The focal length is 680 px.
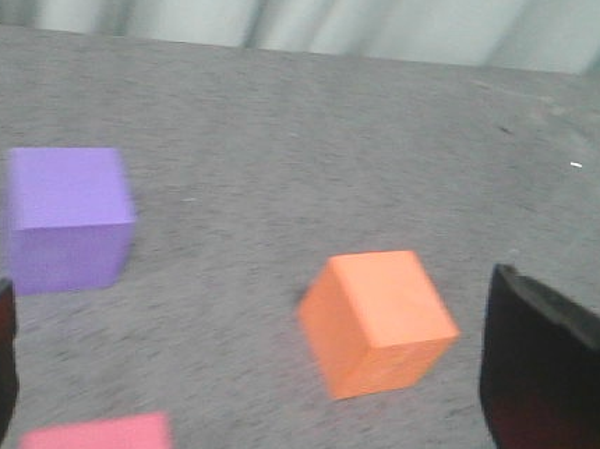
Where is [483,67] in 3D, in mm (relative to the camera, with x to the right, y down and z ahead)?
(210, -181, 795)

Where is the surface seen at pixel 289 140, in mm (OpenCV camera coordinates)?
(-9, -72, 577)

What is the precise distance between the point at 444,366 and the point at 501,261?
0.131 meters

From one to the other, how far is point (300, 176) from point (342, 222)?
52 millimetres

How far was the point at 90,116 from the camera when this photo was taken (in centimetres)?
50.9

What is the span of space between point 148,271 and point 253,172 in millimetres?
136

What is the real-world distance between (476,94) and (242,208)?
362mm

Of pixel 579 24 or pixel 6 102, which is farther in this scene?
pixel 579 24

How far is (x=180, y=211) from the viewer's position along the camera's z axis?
47.8 cm

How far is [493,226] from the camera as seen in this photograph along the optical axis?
594 millimetres

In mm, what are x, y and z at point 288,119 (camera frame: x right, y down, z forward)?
(-10, -92, 597)

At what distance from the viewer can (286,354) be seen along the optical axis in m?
0.430

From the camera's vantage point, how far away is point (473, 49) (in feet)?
2.575

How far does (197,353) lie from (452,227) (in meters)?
0.259

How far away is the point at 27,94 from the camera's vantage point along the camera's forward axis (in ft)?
1.641

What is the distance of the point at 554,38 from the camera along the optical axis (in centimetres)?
82.4

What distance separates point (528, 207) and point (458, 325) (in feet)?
0.599

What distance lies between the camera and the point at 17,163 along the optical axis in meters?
0.375

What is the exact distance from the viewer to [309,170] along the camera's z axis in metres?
0.558

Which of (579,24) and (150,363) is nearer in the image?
(150,363)

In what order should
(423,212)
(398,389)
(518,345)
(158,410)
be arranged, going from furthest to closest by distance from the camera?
(423,212) → (398,389) → (158,410) → (518,345)

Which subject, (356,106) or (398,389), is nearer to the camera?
(398,389)

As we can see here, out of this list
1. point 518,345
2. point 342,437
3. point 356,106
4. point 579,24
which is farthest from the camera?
point 579,24
